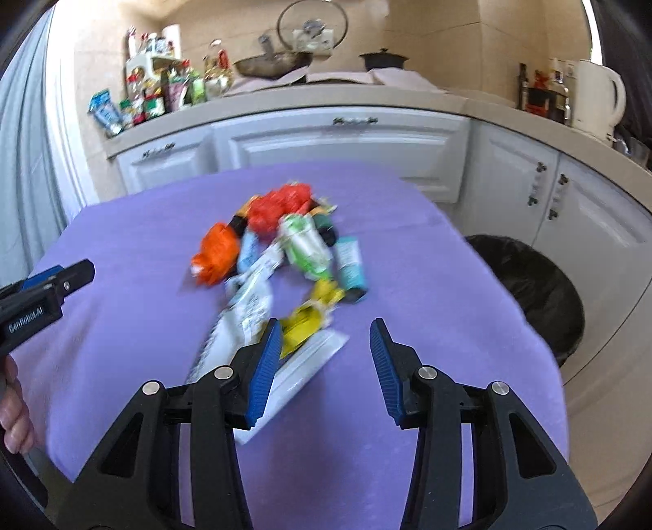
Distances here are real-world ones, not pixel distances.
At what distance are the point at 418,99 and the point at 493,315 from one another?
2.263 ft

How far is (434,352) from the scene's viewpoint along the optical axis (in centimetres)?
15.0

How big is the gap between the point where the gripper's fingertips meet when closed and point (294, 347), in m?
0.03

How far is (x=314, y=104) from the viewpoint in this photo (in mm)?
583

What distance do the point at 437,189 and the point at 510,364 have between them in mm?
745

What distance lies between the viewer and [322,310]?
164mm

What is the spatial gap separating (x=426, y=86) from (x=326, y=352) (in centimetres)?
94.4

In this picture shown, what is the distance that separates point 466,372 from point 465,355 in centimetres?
1.3

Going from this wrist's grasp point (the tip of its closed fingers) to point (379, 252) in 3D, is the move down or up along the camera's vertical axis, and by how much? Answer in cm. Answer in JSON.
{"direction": "up", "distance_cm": 4.6}

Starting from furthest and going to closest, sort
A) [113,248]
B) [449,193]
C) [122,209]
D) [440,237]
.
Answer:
1. [449,193]
2. [122,209]
3. [113,248]
4. [440,237]

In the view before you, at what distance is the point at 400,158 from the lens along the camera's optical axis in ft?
2.23

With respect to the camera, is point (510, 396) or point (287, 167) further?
point (287, 167)

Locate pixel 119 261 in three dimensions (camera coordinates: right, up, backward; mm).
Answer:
(-276, 2, -250)

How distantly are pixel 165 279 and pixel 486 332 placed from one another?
0.960 feet

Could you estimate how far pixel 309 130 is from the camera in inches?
23.85

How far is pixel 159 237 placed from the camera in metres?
0.29

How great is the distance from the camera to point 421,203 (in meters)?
0.32

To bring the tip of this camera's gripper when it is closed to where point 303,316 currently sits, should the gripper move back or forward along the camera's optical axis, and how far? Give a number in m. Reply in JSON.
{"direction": "forward", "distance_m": 0.031}

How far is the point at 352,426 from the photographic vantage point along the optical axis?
0.381 feet

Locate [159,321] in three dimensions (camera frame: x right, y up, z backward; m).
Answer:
(-0.144, -0.050, -0.177)

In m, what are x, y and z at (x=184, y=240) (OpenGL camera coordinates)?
(-0.176, 0.028, -0.275)

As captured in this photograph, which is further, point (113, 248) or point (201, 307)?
point (113, 248)

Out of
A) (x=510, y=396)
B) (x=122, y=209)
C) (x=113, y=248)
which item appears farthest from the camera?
(x=122, y=209)

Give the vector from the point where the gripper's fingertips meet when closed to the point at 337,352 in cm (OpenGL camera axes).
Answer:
(0.6, -2.2, -2.7)

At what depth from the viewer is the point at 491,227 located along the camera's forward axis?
2.189ft

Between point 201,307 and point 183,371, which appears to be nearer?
point 183,371

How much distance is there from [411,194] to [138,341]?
1.238 feet
